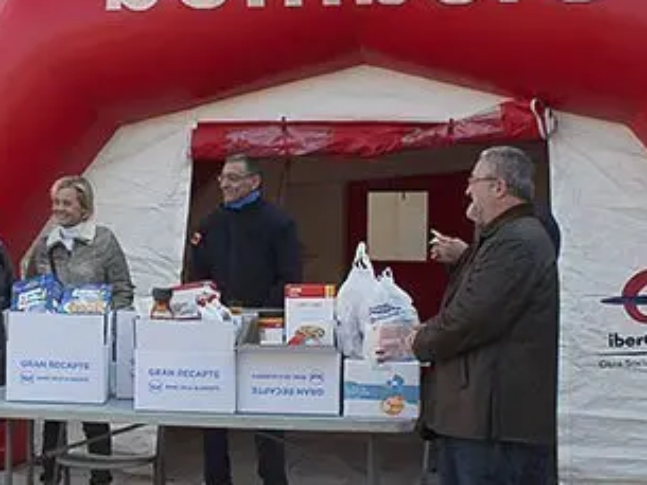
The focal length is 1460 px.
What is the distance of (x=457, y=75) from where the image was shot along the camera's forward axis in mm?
7561

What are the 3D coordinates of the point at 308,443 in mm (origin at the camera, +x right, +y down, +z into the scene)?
(-96, 1279, 9240)

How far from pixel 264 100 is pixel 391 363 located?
2754 mm

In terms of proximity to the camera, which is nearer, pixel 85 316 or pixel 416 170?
pixel 85 316

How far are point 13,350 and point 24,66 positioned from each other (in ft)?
7.69

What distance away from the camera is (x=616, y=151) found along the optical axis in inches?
295

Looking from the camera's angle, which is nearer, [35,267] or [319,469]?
[35,267]

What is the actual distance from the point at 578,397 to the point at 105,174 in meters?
2.77

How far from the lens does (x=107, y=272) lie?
6545mm

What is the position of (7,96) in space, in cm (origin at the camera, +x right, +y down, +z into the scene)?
(-165, -77, 753)

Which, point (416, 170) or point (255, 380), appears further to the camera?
point (416, 170)

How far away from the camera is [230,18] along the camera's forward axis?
7.37m

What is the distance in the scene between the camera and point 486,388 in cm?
474

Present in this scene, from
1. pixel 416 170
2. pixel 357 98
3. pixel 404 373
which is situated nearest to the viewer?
pixel 404 373

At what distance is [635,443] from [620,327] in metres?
0.59

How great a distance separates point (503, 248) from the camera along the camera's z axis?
187 inches

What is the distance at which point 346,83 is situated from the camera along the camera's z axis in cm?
776

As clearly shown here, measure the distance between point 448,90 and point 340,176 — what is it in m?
3.51

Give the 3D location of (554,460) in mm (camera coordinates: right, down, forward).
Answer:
(1313, 1248, 8425)

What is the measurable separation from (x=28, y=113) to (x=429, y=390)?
3.41 meters

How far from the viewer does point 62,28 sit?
24.5ft

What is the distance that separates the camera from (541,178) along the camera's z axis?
10.8m

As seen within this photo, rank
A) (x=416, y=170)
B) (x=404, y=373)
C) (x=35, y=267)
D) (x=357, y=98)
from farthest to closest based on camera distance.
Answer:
(x=416, y=170) > (x=357, y=98) > (x=35, y=267) > (x=404, y=373)
